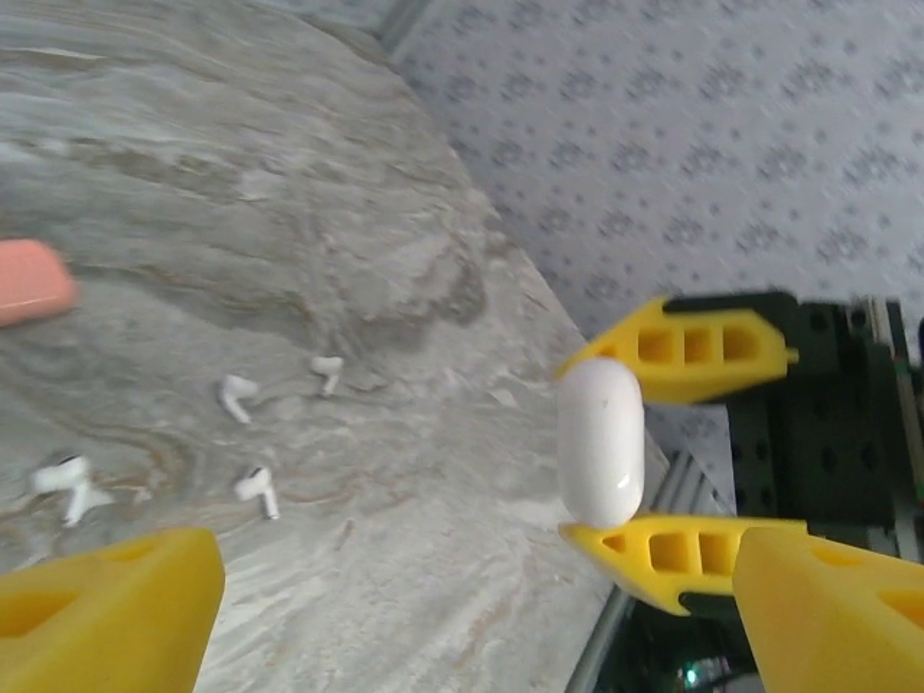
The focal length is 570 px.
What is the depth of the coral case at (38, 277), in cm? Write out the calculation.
Actual size ≈ 4.2 cm
Endpoints: (38, 241), (38, 318)
Apparent size = 318 − 241 = 77 px
Depth = focal length × actual size ÷ apparent size = 570 × 4.2 ÷ 77 = 31.1 cm
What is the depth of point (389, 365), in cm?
47.2
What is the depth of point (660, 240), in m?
0.744
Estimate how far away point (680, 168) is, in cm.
70.8
